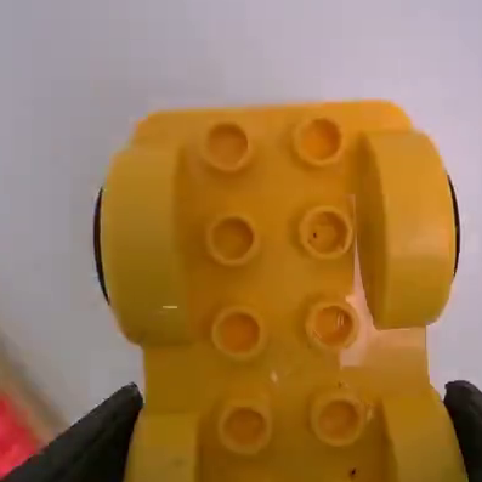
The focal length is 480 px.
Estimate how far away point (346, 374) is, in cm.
7.7
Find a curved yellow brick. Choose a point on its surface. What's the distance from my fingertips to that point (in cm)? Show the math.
Where the fingertips would meet: at (296, 409), depth ≈ 9.5 cm
Curved yellow brick: at (407, 239), depth ≈ 6.8 cm
Forward = object depth − fingertip depth = 6.8 − 9.5 = -2.7 cm
Right of the fingertips ≈ 1.6 cm
Down from the fingertips ≈ -3.4 cm
Straight-line distance = √(forward² + right² + down²) = √((-2.7)² + 1.6² + (-3.4)²) = 4.6 cm
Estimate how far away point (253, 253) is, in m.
0.07
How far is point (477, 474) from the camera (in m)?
0.07
